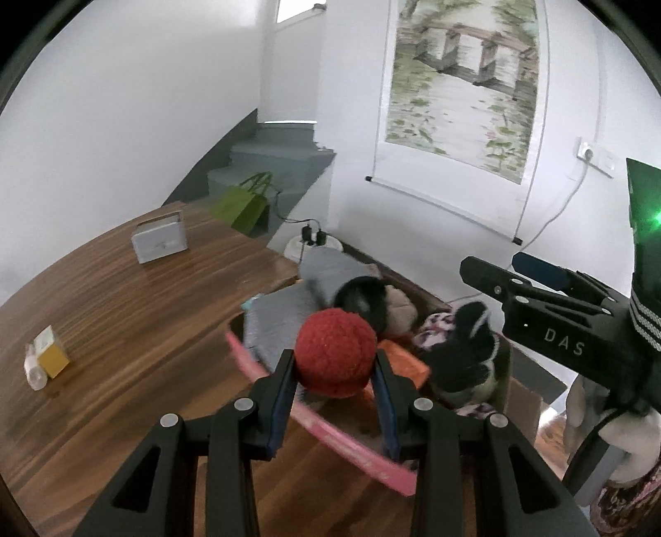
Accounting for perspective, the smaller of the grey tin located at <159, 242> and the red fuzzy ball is the red fuzzy ball.
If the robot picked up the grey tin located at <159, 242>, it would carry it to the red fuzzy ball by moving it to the right in the frame.
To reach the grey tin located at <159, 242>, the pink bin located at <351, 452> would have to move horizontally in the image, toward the left.
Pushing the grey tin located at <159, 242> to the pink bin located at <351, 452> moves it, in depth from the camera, closer
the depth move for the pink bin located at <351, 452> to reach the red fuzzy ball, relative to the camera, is closer
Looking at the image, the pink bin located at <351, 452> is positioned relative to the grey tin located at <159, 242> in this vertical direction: down.
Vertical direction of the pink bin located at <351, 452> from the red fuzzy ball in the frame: down
